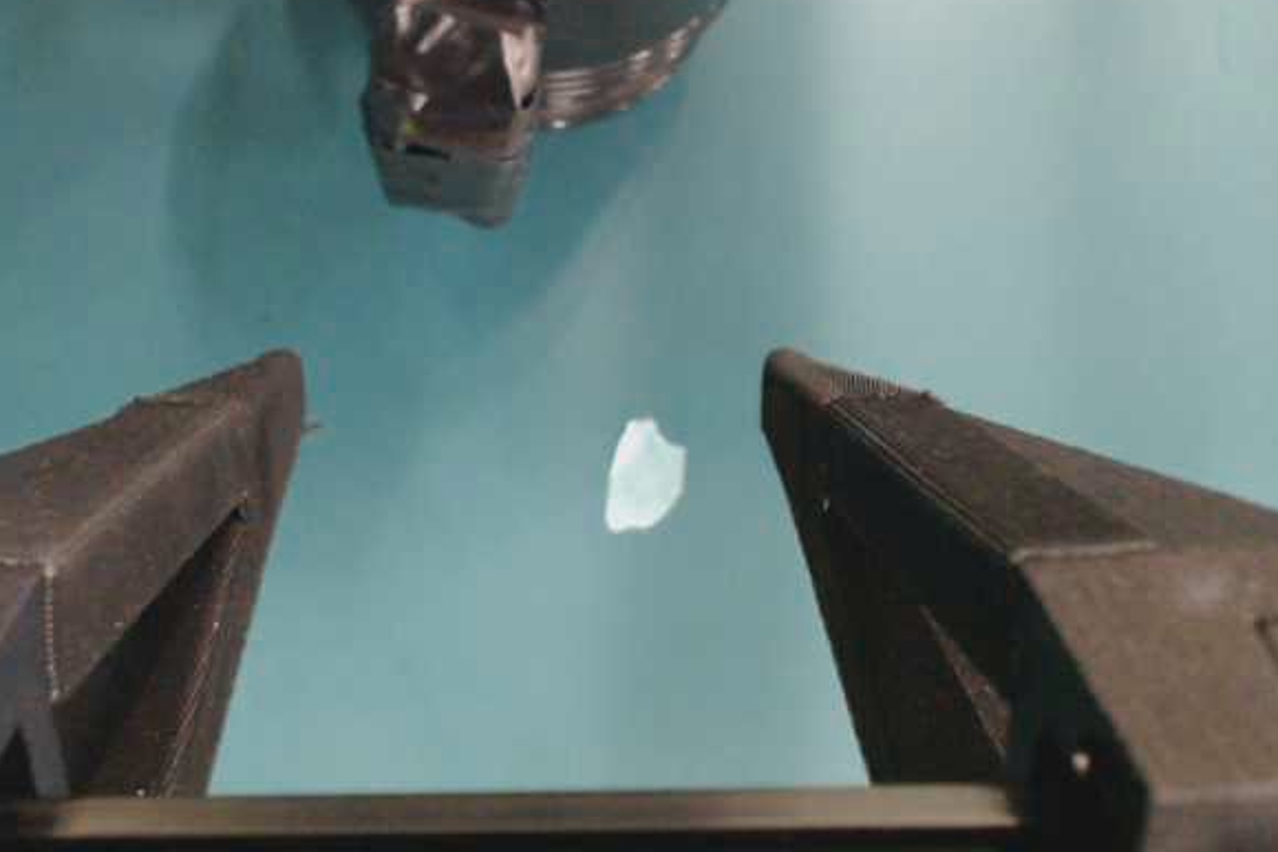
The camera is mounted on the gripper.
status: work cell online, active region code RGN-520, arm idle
Question: I need the width of the small pale scrap at (643, 475). Answer in inches.
Answer: 0.5 inches

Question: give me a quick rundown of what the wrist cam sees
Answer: Two dark gripper fingers are open over a blue-green surface with a small whitish piece between them, and a shiny object with a clear rounded part sits at the top edge.

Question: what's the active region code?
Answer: The active region code is RGN-520.

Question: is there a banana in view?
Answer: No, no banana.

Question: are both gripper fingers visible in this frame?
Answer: Yes, both are visible.

